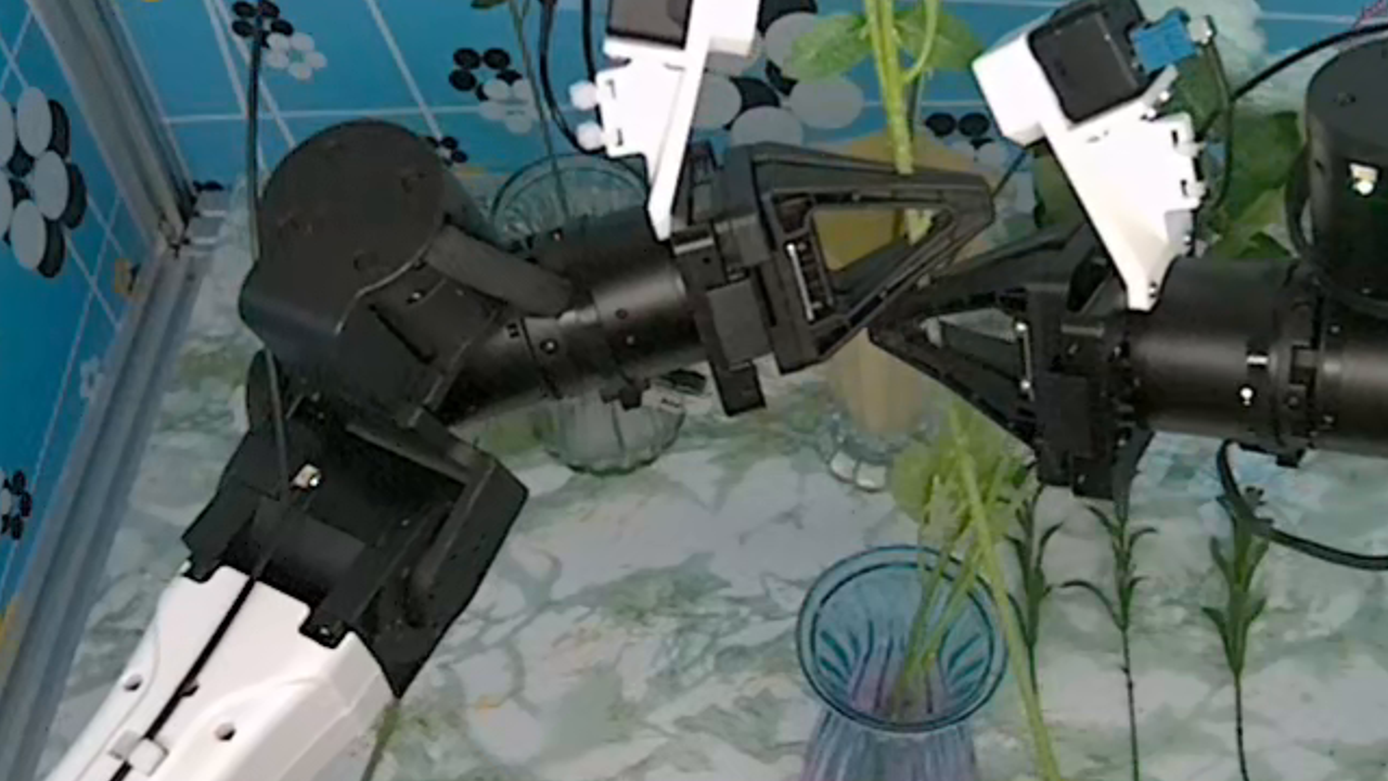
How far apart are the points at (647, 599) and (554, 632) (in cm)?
6.1
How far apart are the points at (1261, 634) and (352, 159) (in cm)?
71.7
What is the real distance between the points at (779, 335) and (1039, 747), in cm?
51.8
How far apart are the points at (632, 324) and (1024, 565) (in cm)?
55.2
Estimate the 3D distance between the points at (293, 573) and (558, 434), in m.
0.572
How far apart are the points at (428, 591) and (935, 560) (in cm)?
32.8
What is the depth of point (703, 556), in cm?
103.5
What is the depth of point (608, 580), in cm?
102.0
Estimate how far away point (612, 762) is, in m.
0.943
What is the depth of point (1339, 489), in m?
1.068
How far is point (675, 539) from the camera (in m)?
1.051
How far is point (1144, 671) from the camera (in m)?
0.976
